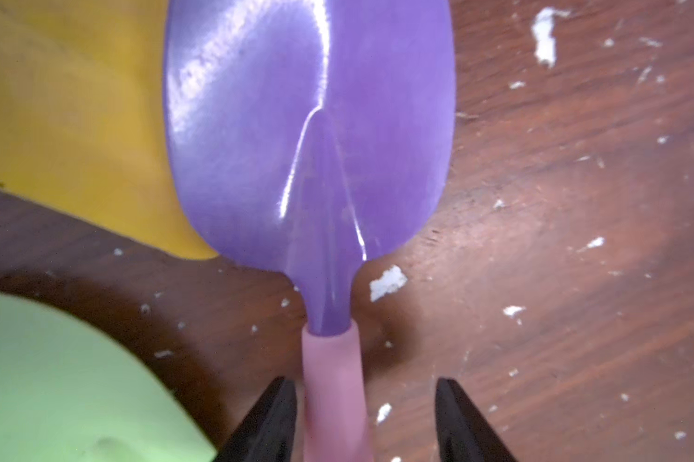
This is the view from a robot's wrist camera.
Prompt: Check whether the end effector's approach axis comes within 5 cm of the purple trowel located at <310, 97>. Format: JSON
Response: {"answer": false}

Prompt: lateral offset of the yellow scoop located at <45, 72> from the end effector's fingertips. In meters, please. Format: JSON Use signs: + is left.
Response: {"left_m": 0.073}

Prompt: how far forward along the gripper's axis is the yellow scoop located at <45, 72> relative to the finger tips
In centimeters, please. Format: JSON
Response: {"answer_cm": 1.6}

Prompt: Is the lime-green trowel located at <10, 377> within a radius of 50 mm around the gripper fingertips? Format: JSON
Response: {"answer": false}

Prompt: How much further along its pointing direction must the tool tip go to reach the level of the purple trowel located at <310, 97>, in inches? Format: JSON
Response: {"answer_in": 0.5}

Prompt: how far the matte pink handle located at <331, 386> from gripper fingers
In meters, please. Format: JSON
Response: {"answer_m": 0.011}

